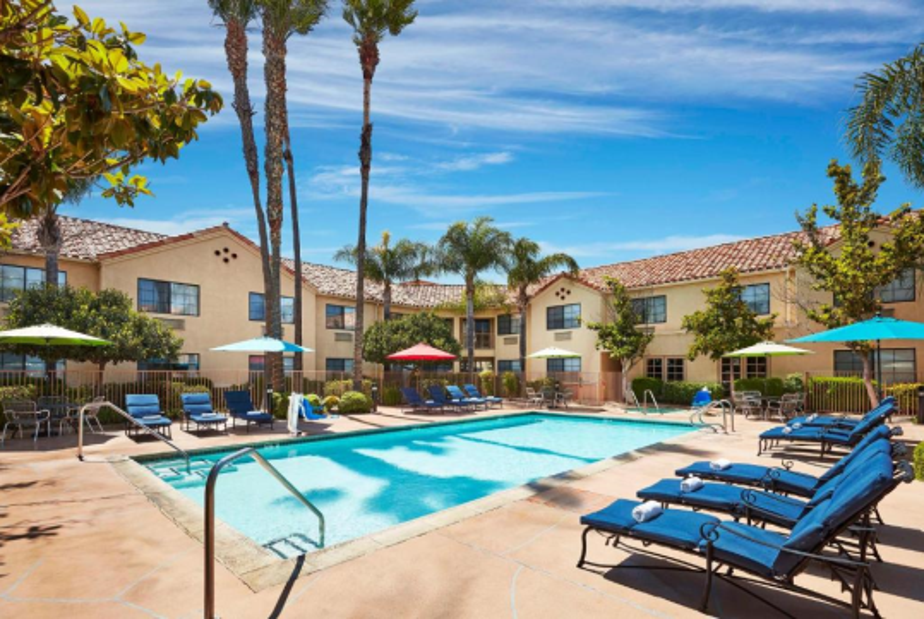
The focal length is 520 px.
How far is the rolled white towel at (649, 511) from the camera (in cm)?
484.4
